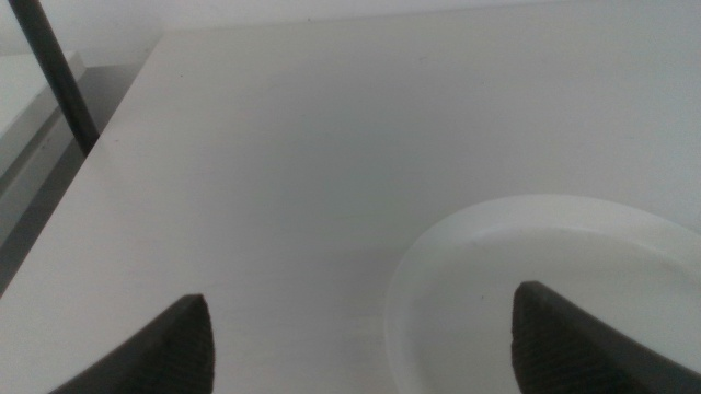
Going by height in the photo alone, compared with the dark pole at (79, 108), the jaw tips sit lower.
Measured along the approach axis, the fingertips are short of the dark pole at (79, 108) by 11.8 inches.
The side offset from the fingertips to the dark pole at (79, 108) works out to 8.7 inches left.
